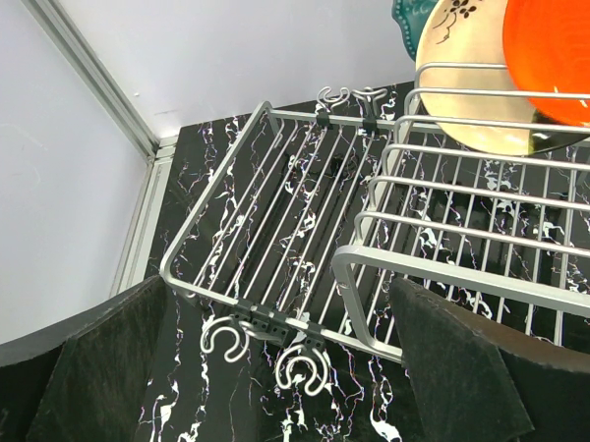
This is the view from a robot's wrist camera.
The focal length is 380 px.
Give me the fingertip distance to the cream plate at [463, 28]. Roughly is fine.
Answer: 10 inches
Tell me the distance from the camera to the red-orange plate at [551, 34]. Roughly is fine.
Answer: 10 inches
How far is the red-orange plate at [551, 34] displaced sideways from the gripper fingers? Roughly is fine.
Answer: 7 inches right
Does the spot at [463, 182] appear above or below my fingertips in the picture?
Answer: Above
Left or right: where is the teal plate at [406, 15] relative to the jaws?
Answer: Right
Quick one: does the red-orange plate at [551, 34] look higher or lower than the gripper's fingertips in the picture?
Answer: Higher
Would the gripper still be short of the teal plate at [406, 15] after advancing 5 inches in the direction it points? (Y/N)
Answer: Y
